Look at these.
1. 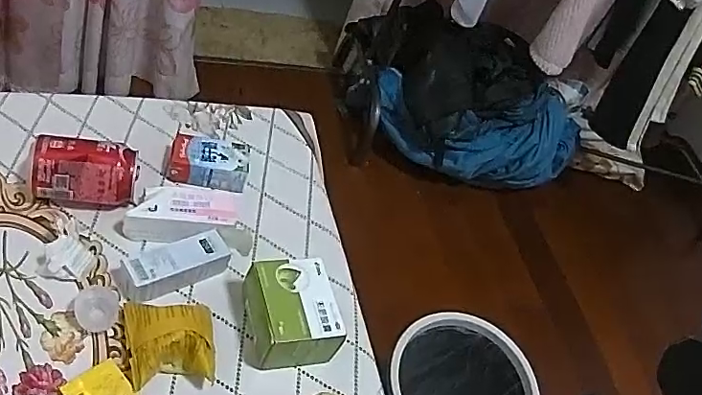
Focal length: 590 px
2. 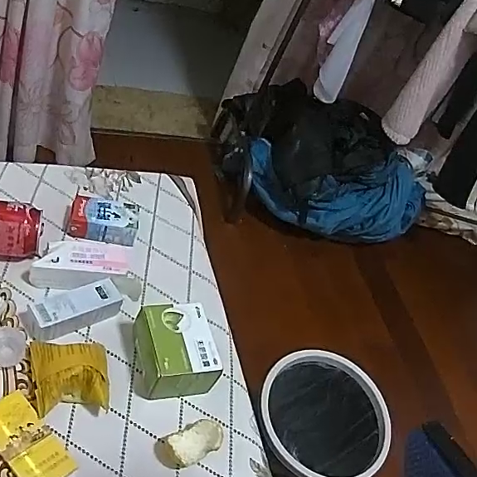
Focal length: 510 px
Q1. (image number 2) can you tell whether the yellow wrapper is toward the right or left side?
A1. left

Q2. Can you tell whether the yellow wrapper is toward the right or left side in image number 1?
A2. left

